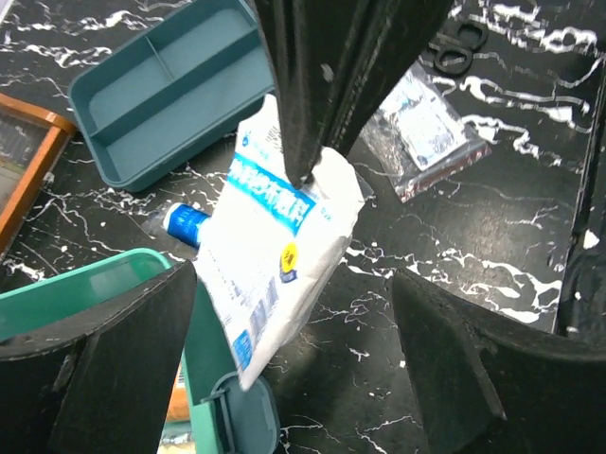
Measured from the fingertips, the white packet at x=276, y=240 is 1.6 cm away.
